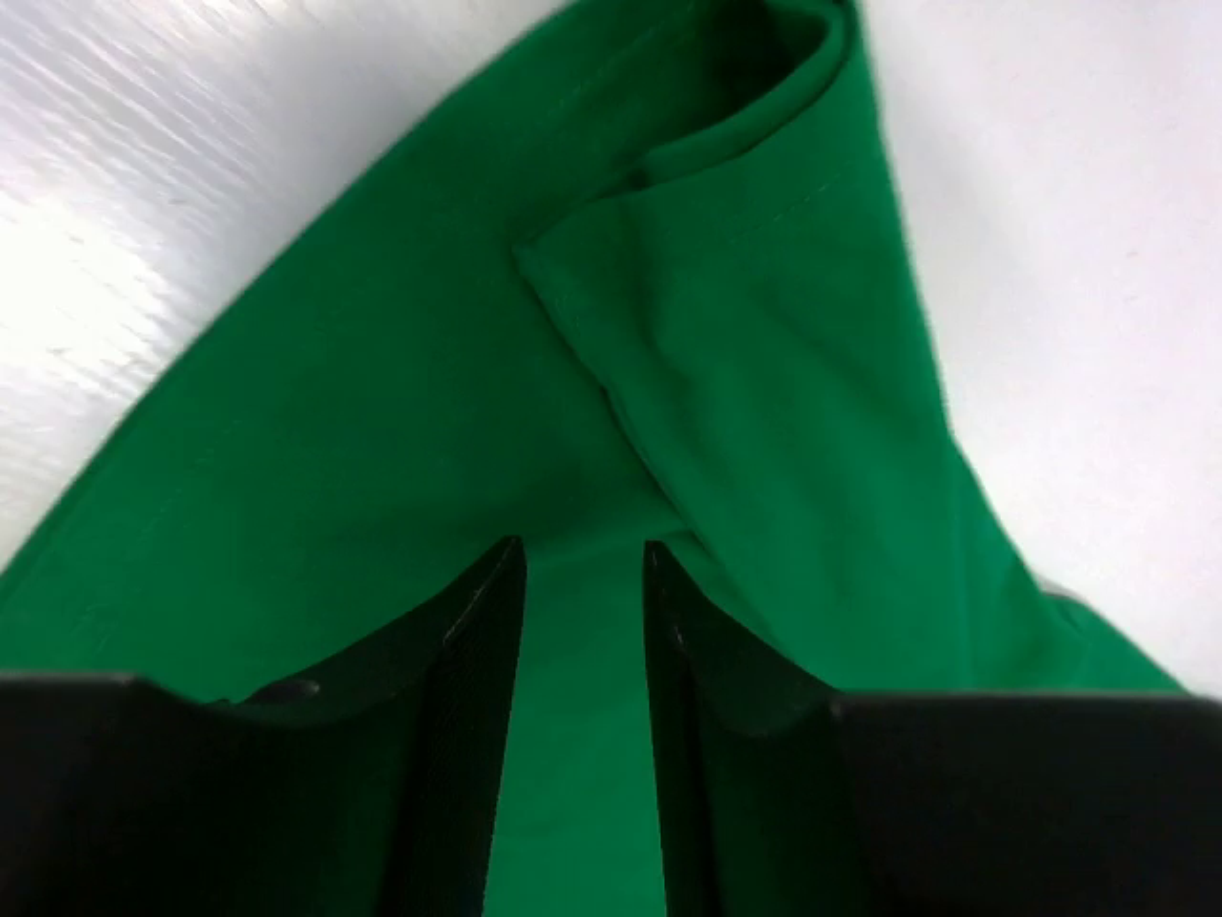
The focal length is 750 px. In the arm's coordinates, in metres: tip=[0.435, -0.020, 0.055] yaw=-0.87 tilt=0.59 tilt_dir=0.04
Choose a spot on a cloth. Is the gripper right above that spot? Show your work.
Cloth: pixel (604, 316)
Going straight down, the gripper lands at: (520, 467)
Error right in the picture ≈ 0.020 m
Error up in the picture ≈ 0.038 m
Picture right, in the arm's axes = (cos(yaw), sin(yaw)) = (cos(-0.87), sin(-0.87)) = (0.645, -0.764)
Picture up, in the arm's axes = (-sin(yaw), cos(yaw)) = (0.764, 0.645)
Move = error right · picture right + error up · picture up = 0.020 · (0.645, -0.764) + 0.038 · (0.764, 0.645) = (0.042, 0.009) m
New position = tip + move = (0.435, -0.020) + (0.042, 0.009) = (0.477, -0.011) m
Length of the move = √(0.042² + 0.009²) = 0.043 m
Lined up (within 0.02 m)? 0.043 ≥ 0.02, so no
